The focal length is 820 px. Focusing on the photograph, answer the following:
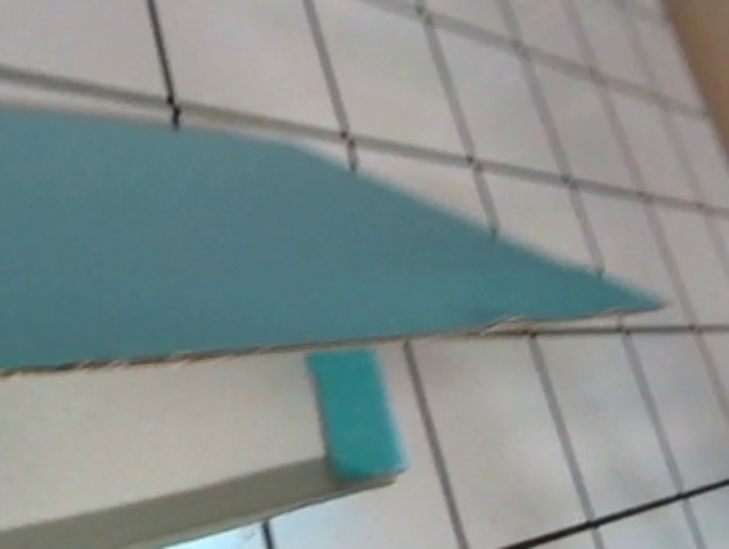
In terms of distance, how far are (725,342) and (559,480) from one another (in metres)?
0.265

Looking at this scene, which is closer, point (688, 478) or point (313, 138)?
point (313, 138)

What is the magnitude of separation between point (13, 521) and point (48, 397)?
0.129ft

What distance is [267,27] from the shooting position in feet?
1.282

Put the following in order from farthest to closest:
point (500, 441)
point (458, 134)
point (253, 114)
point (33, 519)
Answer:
point (458, 134)
point (500, 441)
point (253, 114)
point (33, 519)

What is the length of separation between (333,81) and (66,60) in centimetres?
14.9

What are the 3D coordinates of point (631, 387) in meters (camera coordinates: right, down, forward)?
(0.153, 0.066, 0.494)

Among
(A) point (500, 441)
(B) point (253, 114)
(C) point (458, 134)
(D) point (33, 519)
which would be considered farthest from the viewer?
(C) point (458, 134)

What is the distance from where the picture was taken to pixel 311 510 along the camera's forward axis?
29.4cm

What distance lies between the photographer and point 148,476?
253 mm

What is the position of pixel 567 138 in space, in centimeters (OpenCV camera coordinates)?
(13.2, -8.9, 56.8)

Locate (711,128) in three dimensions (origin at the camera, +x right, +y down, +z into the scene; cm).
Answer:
(30.5, -12.9, 77.7)

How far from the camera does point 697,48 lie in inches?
32.98

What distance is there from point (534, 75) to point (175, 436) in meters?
0.399

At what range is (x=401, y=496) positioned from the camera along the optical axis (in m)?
0.329

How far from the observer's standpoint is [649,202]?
0.620 metres

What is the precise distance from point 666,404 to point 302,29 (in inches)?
12.21

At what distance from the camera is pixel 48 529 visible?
0.223m

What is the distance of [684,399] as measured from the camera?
0.535m

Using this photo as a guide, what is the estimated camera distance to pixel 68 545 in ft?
0.741

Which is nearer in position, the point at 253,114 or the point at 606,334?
the point at 253,114

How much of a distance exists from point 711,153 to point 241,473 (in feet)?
1.995

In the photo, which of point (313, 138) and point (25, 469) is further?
point (313, 138)
